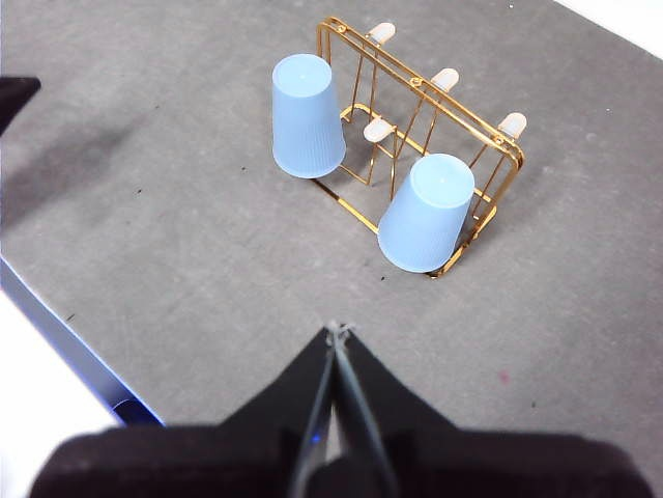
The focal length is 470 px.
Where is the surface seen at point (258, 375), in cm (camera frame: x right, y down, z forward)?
(-8.2, 12.8, 46.9)

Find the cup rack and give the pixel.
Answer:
[487,208]

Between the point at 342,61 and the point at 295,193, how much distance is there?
218 mm

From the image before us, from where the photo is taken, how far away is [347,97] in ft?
2.04

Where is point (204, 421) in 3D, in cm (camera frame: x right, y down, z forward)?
(-12.9, 16.7, 44.9)

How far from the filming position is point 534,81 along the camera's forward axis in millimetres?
641

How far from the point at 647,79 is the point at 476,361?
1.591 ft

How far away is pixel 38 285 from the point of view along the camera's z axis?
0.49 m

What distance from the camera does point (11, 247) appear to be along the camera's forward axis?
1.675 ft

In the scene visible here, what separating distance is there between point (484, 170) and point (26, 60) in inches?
24.13

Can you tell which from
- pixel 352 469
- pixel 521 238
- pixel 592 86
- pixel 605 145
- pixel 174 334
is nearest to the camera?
pixel 352 469

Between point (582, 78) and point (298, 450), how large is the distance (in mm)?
719

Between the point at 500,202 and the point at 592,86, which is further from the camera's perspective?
the point at 592,86

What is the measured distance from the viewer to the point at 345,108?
61.2 cm

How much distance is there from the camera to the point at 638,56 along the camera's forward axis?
669 mm

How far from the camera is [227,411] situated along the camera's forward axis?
1.489ft

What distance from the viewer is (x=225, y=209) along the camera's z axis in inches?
21.38

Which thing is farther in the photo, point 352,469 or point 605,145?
point 605,145
